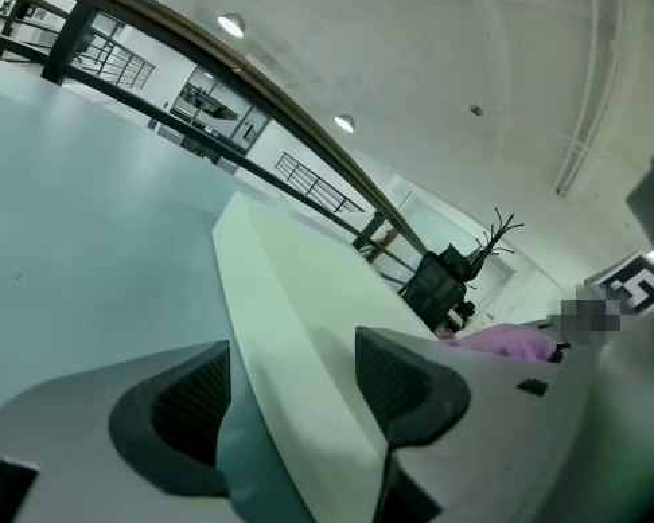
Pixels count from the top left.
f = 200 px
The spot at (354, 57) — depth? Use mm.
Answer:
Approx. 2777 mm
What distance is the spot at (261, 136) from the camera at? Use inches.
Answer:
Approx. 232.3 in
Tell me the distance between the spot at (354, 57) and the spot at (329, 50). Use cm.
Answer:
Approx. 59.0 cm
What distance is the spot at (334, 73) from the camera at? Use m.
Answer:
Approx. 3.431 m
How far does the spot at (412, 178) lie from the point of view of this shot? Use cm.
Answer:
Approx. 441.0 cm
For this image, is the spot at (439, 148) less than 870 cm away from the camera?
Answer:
Yes
